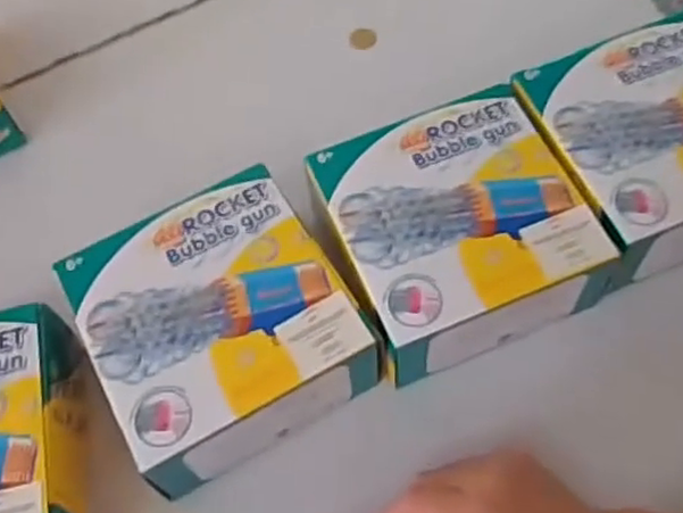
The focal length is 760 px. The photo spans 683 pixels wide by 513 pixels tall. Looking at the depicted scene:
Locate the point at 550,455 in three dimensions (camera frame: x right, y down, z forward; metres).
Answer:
(0.147, 0.140, 0.538)

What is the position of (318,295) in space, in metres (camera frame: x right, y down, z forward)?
(-0.015, 0.025, 0.490)

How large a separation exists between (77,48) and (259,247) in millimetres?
336

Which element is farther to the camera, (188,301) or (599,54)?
(599,54)

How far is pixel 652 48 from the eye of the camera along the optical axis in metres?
0.568

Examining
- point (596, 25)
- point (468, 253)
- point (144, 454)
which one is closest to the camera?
point (144, 454)

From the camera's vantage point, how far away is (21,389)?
1.538 ft

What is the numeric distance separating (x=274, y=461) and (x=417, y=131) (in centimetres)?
25.0

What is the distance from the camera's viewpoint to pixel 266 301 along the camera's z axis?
0.490 metres

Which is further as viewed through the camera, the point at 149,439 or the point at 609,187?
the point at 609,187

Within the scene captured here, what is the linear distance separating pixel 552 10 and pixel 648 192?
309mm

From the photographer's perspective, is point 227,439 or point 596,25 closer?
point 227,439

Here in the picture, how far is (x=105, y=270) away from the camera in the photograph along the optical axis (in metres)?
0.507

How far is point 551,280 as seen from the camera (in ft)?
1.586

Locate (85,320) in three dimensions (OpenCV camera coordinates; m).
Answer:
(-0.164, 0.041, 0.491)

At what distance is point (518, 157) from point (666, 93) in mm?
120

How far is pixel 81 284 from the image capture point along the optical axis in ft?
1.650

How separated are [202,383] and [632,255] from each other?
0.301m

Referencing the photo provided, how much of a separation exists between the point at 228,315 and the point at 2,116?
11.67 inches

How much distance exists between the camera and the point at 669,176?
509 millimetres

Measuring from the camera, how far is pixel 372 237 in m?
0.505

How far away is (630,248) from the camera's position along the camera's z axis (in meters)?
0.500

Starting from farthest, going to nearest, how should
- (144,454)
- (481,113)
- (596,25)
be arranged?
(596,25)
(481,113)
(144,454)
